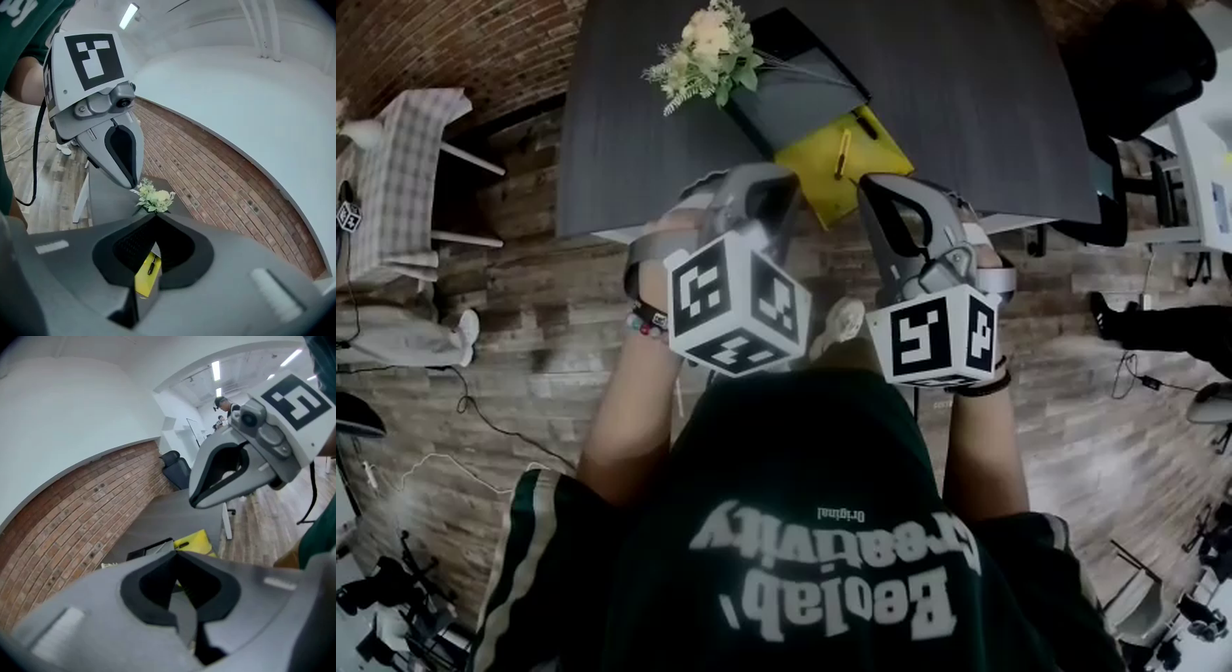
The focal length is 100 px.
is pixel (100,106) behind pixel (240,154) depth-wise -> No
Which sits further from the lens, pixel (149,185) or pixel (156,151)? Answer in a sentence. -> The more distant is pixel (156,151).
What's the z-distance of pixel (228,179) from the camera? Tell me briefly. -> Somewhere near 31.7 inches.
